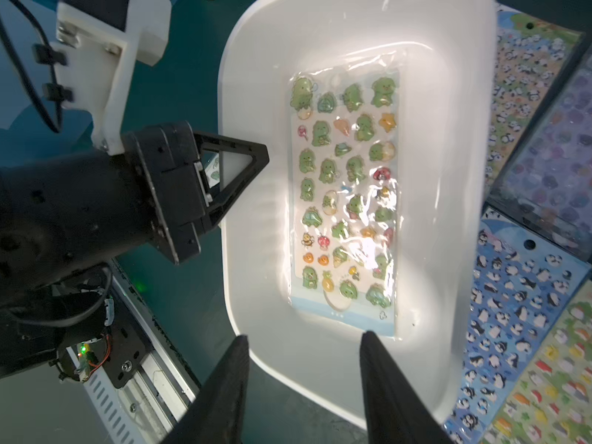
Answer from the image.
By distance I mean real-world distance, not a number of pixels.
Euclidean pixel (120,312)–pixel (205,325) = 139 mm.
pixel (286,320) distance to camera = 228 mm.
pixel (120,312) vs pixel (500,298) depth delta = 113 mm.
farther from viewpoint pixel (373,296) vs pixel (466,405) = Pixel (466,405).
